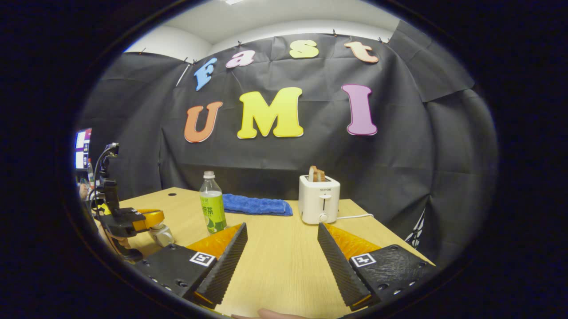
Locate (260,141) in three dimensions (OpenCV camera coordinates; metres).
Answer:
(-0.131, -0.125, 0.722)

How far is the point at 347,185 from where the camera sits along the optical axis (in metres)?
0.649

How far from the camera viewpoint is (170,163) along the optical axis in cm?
88.9

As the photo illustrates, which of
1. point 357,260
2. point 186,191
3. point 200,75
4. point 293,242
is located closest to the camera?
point 357,260

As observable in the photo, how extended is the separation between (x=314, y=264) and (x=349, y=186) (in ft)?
1.635

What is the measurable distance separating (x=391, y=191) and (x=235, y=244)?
0.743 metres

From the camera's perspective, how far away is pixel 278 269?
21.6cm

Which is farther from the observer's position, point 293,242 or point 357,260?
point 293,242

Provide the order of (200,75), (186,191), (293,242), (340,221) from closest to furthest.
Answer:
(293,242) → (340,221) → (186,191) → (200,75)

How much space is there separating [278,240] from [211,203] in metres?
0.214

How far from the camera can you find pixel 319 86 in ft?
2.126

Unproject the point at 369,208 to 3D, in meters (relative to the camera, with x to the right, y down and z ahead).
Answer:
(0.426, 0.262, 0.605)

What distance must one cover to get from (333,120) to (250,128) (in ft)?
1.416

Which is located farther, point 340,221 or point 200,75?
point 200,75

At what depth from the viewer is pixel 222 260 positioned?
6.9 centimetres

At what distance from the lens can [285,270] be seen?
214 mm

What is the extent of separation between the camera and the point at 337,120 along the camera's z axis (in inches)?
24.25

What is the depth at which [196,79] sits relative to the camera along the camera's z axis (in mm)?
862

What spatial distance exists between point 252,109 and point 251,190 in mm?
508

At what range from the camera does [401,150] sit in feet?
1.751

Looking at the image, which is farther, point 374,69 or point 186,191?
point 186,191

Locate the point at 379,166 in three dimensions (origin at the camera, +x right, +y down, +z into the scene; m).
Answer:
(0.448, 0.022, 0.581)

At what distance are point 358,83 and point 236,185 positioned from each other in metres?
0.938
